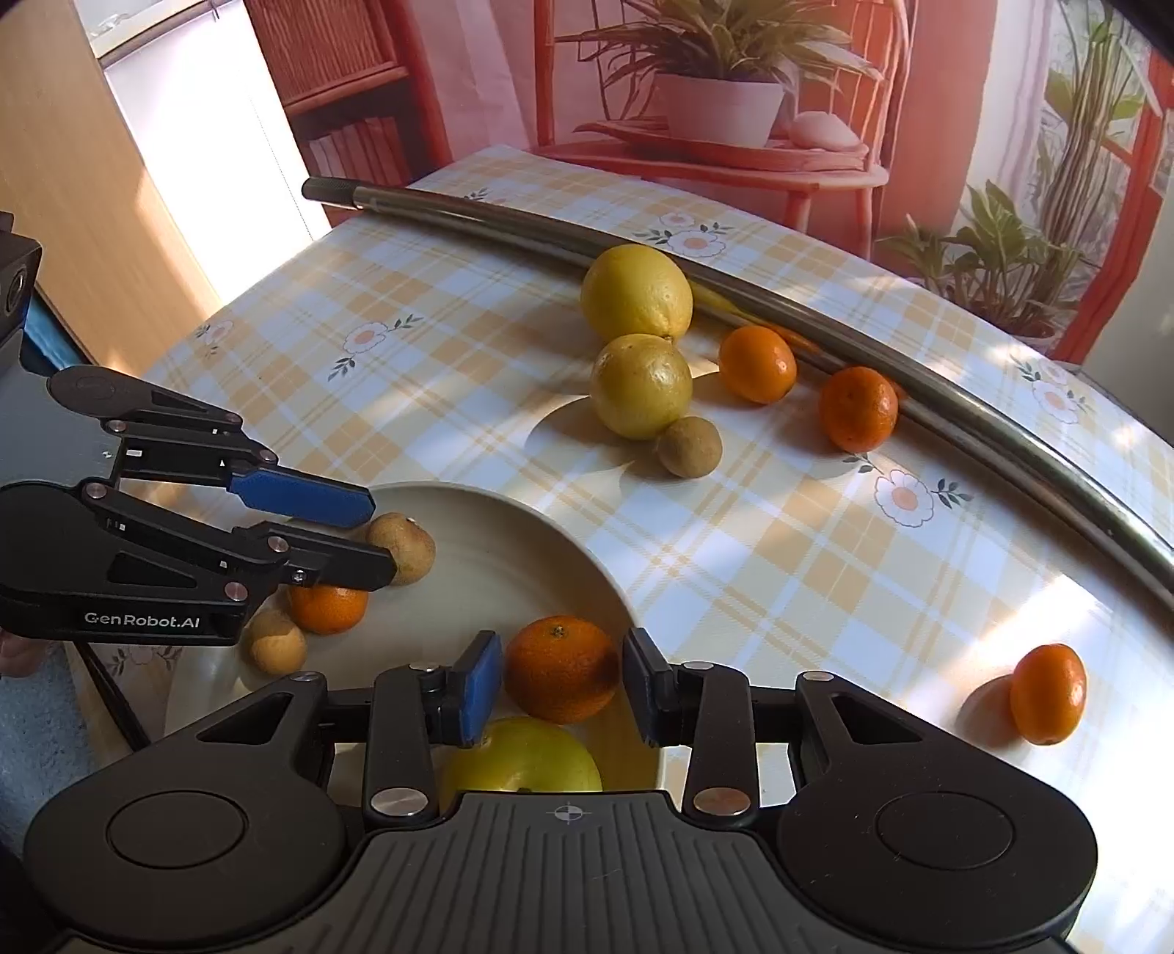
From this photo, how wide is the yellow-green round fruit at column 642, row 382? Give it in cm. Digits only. 4.5
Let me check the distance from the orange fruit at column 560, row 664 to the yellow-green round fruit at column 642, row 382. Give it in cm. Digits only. 12.3
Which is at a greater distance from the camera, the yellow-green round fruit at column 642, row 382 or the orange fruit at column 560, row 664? yellow-green round fruit
